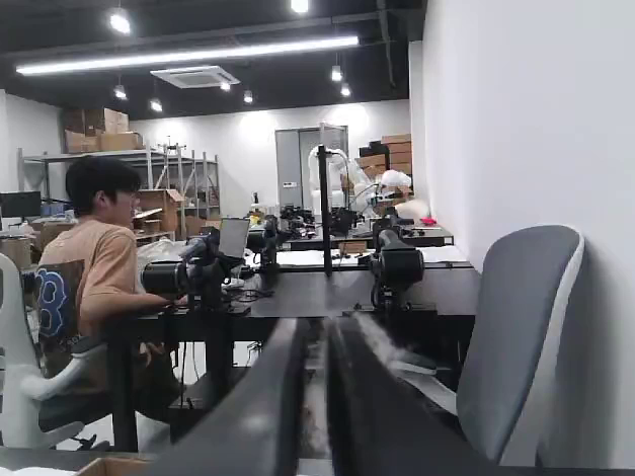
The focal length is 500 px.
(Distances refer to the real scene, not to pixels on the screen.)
### Find the distance between the spot at pixel (248,122) and the spot at pixel (105,445). A rough figure will do.
Around 19 feet

### Camera distance of the spot at pixel (56,320)? A rough figure will do.
Around 6 feet

### Quick one: the spot at pixel (524,442) nearer the lens than the spot at pixel (45,113)?
Yes

### What depth does the camera see the spot at pixel (238,114) at? A rough figure will do.
Around 23 feet

### whats closer to the camera the spot at pixel (105,445) or the spot at pixel (575,30)
The spot at pixel (575,30)

